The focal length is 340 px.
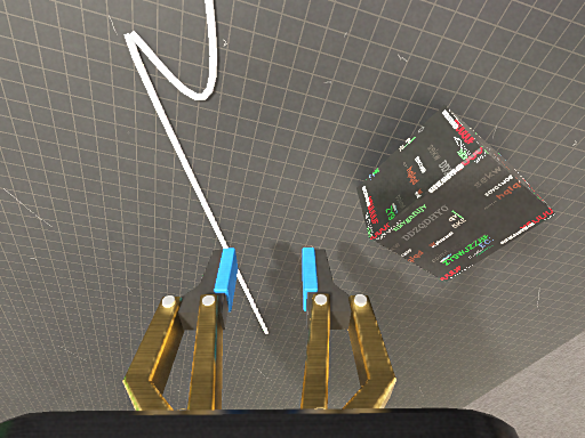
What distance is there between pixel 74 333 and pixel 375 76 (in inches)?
12.68

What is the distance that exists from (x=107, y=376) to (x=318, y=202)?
0.317 metres

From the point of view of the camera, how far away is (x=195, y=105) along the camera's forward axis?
0.547 feet

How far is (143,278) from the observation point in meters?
0.254

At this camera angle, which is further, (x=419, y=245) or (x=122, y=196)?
(x=122, y=196)

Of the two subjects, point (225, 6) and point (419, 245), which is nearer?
point (225, 6)

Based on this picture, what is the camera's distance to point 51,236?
0.224m

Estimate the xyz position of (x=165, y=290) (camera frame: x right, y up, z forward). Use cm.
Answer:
(-9.9, -5.5, 26.4)

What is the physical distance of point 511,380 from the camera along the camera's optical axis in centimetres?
182.8

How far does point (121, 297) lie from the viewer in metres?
0.269

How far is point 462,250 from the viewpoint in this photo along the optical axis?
0.571ft

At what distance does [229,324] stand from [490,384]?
0.309 metres

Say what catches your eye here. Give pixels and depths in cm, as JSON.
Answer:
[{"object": "box", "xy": [448, 199], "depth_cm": 15.2}]

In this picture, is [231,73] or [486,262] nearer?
[231,73]

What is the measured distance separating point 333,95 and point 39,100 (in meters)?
0.142

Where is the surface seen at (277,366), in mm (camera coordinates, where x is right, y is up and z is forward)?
(-16, -152, 351)

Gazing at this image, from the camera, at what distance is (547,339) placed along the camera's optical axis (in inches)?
12.60

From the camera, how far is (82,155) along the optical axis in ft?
0.605
